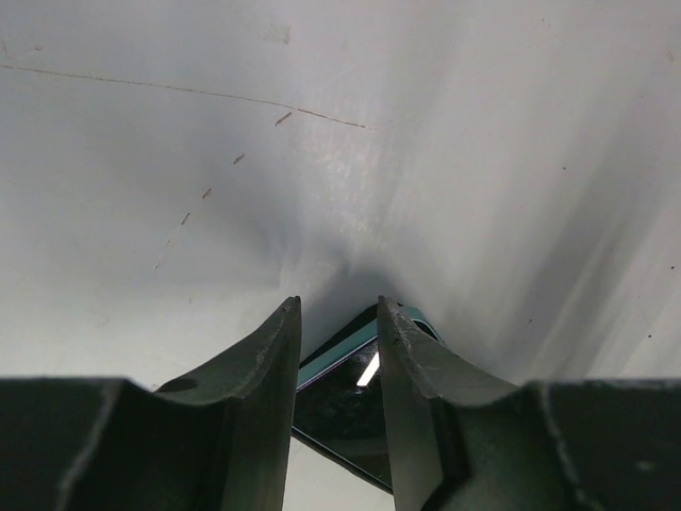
**Question:** From where the camera stands, is the spot at pixel (478, 395) or the spot at pixel (310, 55) closer?
**Answer:** The spot at pixel (478, 395)

**Question:** Determine the distance from the spot at pixel (513, 361) to the spot at pixel (478, 395).
**Answer:** 174 mm

**Question:** How far does the camera sit from the spot at pixel (82, 194)?
**Answer:** 125 mm

**Question:** the spot at pixel (513, 361) or the spot at pixel (466, 373) nearer to camera
**Answer:** The spot at pixel (466, 373)

